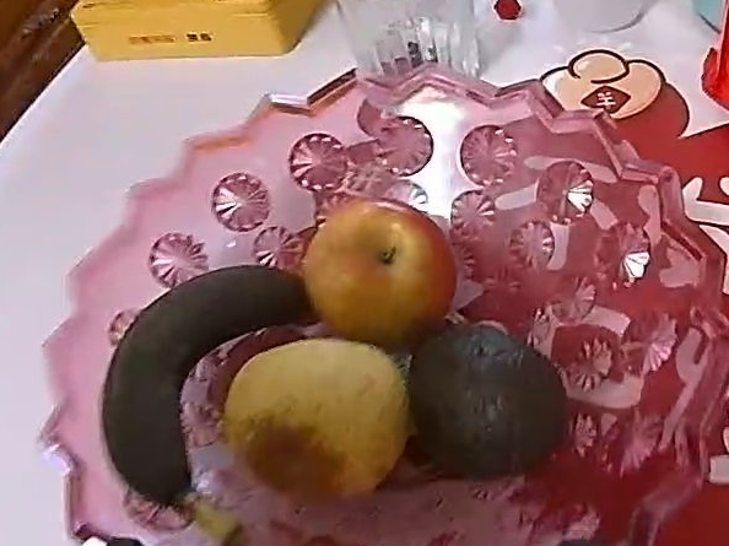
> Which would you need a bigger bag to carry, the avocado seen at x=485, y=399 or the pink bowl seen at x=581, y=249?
The pink bowl
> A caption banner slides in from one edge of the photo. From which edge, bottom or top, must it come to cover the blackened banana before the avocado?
Top
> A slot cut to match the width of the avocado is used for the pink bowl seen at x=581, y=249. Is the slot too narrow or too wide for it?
Too narrow
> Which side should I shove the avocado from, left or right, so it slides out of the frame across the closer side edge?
Left
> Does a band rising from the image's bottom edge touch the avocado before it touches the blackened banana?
Yes
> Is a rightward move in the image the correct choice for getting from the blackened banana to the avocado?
Yes
